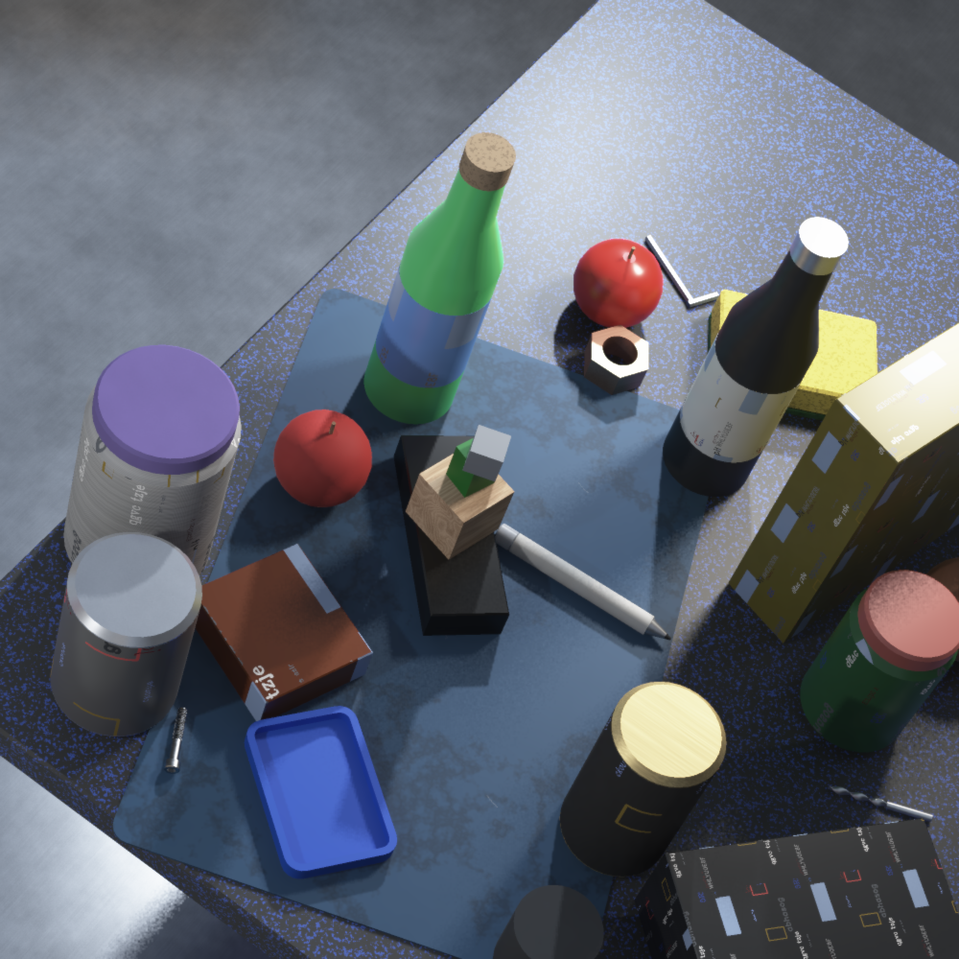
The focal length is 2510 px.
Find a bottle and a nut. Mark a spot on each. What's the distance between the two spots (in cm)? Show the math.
Bottle: at (442, 291), depth ≈ 150.8 cm
Nut: at (619, 347), depth ≈ 168.2 cm
Gap in the image plane ≈ 11.8 cm
Depth gap = 168.2 - 150.8 = 17.4 cm
Straight-line distance = √(gap in the image plane² + depth gap²) = √(11.8² + 17.4²) = 21.0 cm
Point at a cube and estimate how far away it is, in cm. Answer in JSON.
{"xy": [456, 511], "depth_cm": 150.5}
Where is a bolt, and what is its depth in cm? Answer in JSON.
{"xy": [176, 741], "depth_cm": 144.3}
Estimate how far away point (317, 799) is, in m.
1.45
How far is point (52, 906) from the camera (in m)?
2.05
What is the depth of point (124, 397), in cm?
139.8
